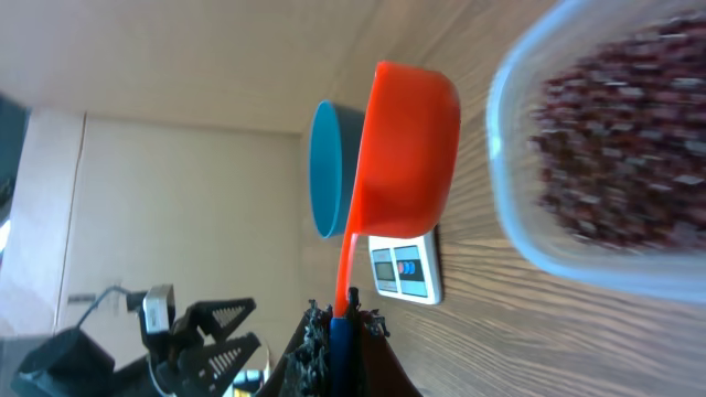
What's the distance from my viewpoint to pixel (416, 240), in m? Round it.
The camera is 0.38 meters from pixel (416, 240).
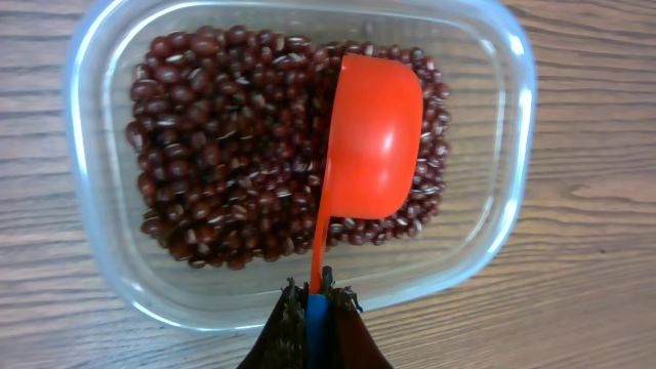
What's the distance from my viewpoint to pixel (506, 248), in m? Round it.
The camera is 0.25 meters from pixel (506, 248).
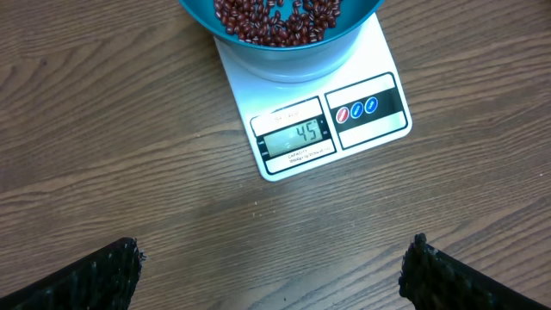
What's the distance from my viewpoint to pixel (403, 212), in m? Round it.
The camera is 0.27 meters from pixel (403, 212).
